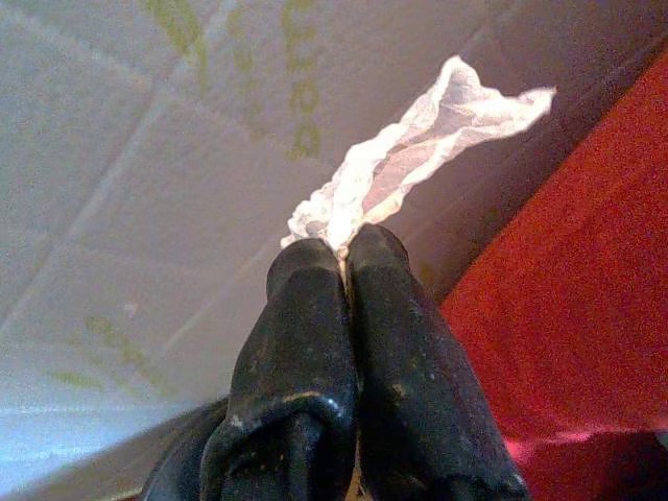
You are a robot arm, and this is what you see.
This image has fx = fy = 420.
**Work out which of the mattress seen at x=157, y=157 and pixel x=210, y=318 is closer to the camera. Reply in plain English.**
The mattress seen at x=157, y=157, it seems.

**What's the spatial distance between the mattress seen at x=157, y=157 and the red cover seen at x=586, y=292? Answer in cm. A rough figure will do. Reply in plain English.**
~21 cm

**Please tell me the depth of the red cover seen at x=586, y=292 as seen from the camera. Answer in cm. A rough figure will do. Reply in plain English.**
20 cm from the camera.

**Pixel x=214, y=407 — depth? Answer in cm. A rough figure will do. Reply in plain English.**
Estimated at 47 cm.

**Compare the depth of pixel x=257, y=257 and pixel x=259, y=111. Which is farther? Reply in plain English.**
Pixel x=257, y=257 lies farther out.

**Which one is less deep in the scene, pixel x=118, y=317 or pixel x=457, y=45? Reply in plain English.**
Pixel x=457, y=45 is in front.

